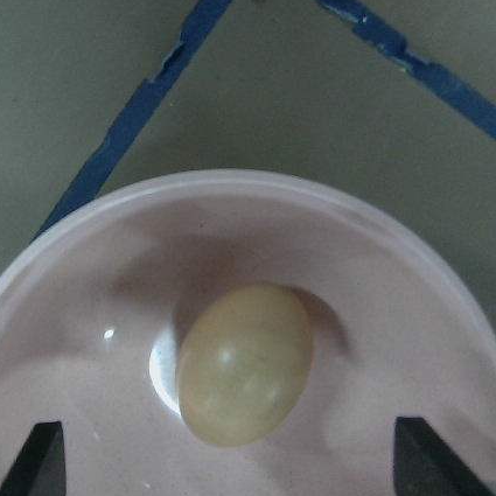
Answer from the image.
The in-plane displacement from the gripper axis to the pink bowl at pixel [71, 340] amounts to 2.0 inches to the left and 0.8 inches up.
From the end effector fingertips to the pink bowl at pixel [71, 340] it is 2.3 inches.
